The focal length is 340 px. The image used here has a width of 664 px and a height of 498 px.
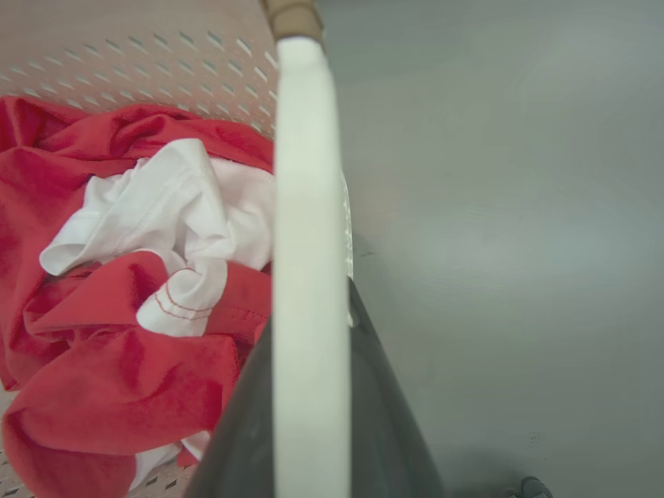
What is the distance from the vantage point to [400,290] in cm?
30.7

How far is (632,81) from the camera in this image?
12.20 inches

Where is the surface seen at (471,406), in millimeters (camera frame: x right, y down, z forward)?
(124, 140, 291)

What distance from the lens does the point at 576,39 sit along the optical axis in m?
0.33

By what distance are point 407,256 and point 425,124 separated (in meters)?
0.12

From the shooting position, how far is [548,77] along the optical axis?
0.32 metres

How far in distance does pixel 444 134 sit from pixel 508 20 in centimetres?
13.5

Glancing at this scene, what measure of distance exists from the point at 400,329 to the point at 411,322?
0.040 feet

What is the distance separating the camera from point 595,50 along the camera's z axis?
32.0 centimetres

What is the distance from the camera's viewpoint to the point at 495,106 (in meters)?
0.32

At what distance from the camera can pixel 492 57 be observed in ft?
1.06

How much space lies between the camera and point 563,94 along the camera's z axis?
31.7cm

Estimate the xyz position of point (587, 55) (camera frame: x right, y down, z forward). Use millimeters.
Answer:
(238, -180, 321)

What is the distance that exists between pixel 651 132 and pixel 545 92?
9.8cm

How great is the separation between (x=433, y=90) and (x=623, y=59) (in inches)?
7.11

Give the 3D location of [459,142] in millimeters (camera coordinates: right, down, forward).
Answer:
(113, -94, 309)

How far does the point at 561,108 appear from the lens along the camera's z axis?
31.4 centimetres
